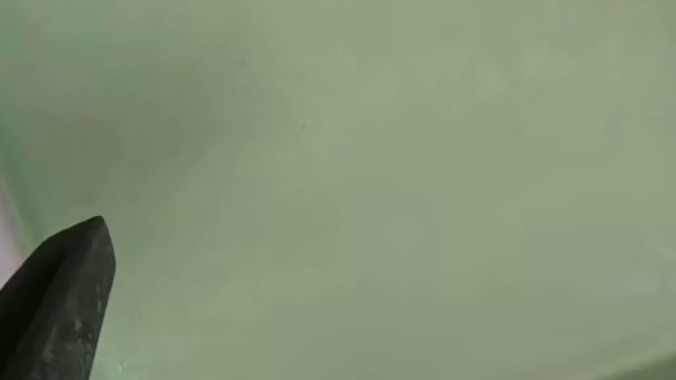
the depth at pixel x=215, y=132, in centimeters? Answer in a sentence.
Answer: Pixel x=215, y=132 appears at a camera distance of 26.6 cm.
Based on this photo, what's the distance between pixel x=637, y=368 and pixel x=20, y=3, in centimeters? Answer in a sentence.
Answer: Measured in 3D, the distance from pixel x=637, y=368 to pixel x=20, y=3 is 23.2 cm.
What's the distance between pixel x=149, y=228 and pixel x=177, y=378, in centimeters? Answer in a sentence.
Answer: Between pixel x=149, y=228 and pixel x=177, y=378, the distance is 4.9 cm.
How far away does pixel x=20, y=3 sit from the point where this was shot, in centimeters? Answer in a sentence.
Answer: Pixel x=20, y=3 has a depth from the camera of 25.9 cm.
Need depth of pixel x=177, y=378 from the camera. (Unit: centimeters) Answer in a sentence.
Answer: From the lens, pixel x=177, y=378 is about 27.0 cm away.
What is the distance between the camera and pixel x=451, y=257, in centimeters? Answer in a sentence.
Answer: The z-distance from the camera to pixel x=451, y=257 is 27.5 cm.
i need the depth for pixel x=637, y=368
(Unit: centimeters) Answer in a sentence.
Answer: In this image, the depth of pixel x=637, y=368 is roughly 28.3 cm.
